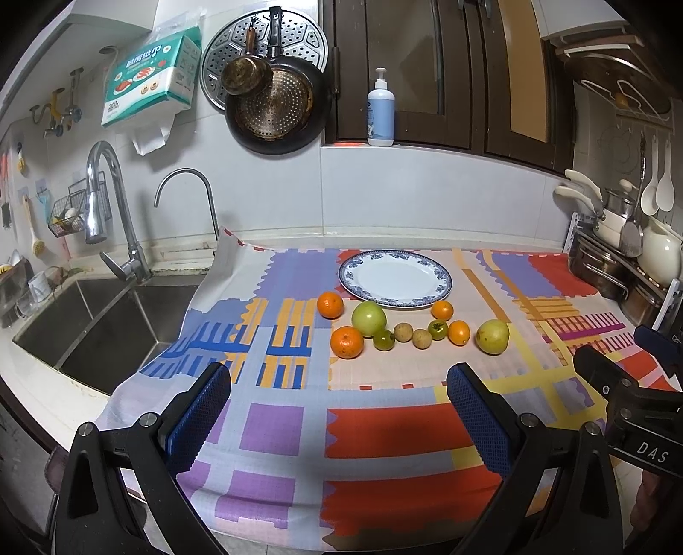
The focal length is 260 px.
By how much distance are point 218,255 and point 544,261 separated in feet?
2.63

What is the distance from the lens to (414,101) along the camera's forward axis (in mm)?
487

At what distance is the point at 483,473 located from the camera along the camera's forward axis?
17.6 centimetres

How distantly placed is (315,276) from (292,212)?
169 millimetres

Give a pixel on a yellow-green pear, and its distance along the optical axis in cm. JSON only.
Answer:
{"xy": [492, 336], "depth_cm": 29.7}

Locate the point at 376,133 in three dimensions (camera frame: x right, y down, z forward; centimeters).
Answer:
(8.0, -32.7, 47.4)

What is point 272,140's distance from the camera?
44.7cm

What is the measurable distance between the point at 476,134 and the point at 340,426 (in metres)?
0.68

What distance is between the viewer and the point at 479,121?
47.9 centimetres

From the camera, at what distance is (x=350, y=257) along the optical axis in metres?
0.54

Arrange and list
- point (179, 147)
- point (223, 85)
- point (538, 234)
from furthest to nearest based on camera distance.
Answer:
point (538, 234) → point (179, 147) → point (223, 85)

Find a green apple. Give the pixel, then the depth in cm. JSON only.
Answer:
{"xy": [368, 318], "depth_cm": 33.6}

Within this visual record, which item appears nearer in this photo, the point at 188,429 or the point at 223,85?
the point at 188,429

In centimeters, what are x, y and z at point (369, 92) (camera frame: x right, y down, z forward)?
(7.1, -44.9, 47.0)

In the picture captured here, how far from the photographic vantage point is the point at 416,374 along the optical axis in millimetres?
297

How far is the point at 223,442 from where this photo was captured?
8.54 inches

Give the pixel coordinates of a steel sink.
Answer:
[98, 333]

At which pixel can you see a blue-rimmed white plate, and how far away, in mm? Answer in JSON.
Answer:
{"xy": [444, 285], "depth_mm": 451}

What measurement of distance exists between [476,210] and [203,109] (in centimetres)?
67.6

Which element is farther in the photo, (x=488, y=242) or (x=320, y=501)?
(x=488, y=242)

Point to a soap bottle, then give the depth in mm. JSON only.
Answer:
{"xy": [381, 115], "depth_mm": 450}

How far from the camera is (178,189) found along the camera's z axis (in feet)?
1.73
